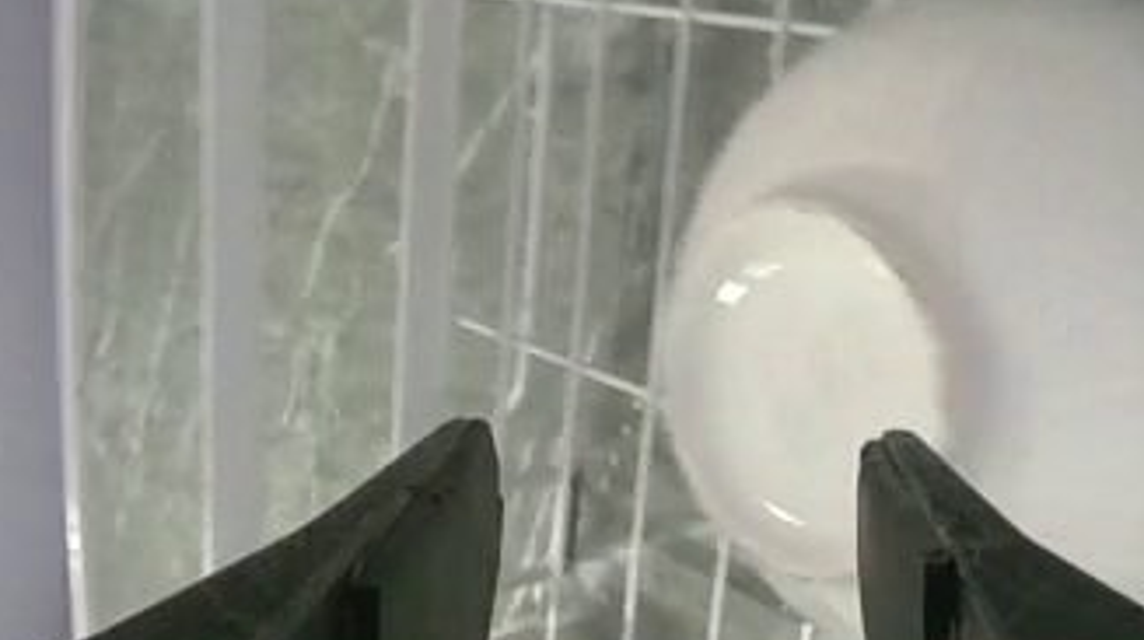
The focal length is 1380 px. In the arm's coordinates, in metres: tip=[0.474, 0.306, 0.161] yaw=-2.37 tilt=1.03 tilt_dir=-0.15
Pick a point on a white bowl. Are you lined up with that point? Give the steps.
White bowl: at (1040, 229)
Where the gripper would land if lowered straight down: (906, 395)
Offset right in the picture ≈ 0.010 m
Offset up in the picture ≈ 0.021 m
Picture right, in the arm's axes = (cos(yaw), sin(yaw)) = (cos(-2.37), sin(-2.37)) = (-0.717, -0.697)
Picture up, in the arm's axes = (-sin(yaw), cos(yaw)) = (0.697, -0.717)
Move = offset right * picture right + offset up * picture up = 0.010 * (-0.717, -0.697) + 0.021 * (0.697, -0.717) = (0.007, -0.022) m
Target = tip + move = (0.474, 0.306) + (0.007, -0.022) = (0.481, 0.284) m
Distance to move = sqrt(0.007^2 + (-0.022)^2) = 0.023 m
Lined up (within 0.02 m)? 0.023 >= 0.02, so no
